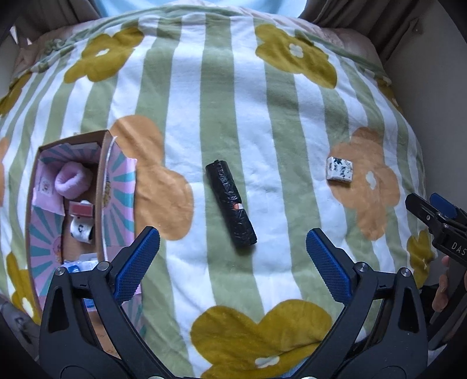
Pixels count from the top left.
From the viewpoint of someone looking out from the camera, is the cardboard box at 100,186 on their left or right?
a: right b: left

b

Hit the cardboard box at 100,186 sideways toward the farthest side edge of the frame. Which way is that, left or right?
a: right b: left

a

